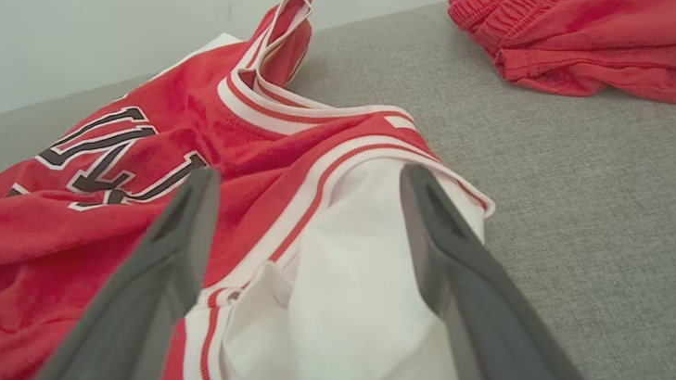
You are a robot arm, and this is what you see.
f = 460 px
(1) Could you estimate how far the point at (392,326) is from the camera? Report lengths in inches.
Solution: 5.4
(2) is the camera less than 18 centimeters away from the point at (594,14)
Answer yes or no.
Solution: No
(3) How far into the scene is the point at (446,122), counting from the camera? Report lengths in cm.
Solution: 25.2
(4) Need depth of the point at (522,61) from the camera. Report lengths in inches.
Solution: 9.9
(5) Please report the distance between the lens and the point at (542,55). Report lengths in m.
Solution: 0.249
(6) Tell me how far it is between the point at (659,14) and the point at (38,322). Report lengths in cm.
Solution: 33.1
